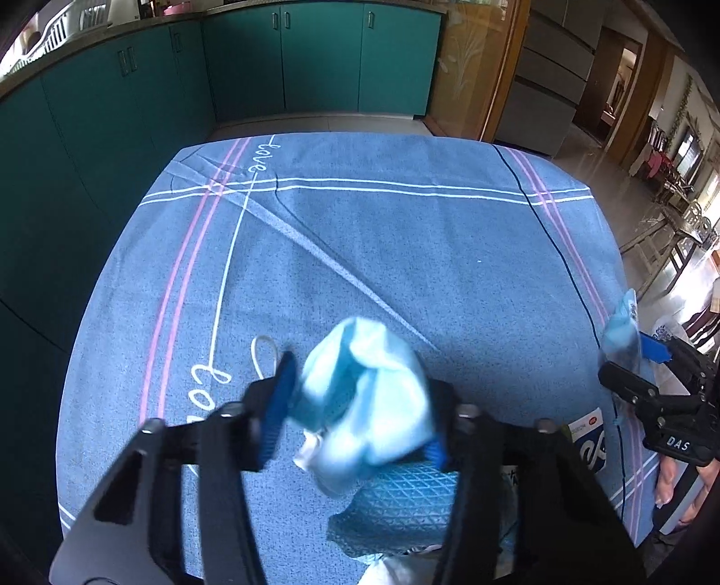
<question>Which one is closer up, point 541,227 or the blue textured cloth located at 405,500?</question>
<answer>The blue textured cloth located at 405,500.</answer>
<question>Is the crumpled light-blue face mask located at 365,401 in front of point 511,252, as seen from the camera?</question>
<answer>Yes.</answer>
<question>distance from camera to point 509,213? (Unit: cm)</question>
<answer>23.3 cm.</answer>
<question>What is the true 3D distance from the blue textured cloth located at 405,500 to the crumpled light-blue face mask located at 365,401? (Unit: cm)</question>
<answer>4.1 cm.</answer>
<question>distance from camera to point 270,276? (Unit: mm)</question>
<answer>179 mm.</answer>
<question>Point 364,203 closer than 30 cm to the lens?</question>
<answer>Yes.</answer>
